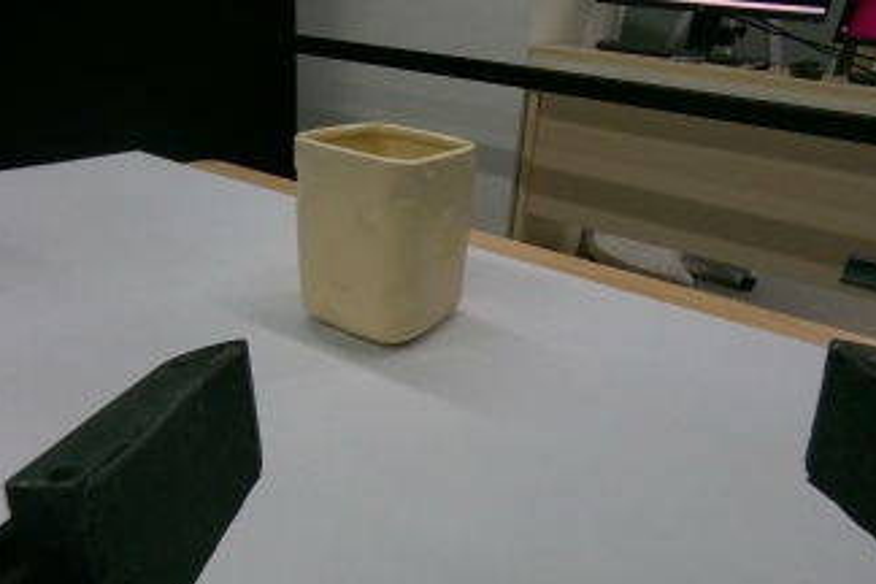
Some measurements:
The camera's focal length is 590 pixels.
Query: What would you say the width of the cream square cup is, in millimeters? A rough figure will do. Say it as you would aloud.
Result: ninety-four millimetres
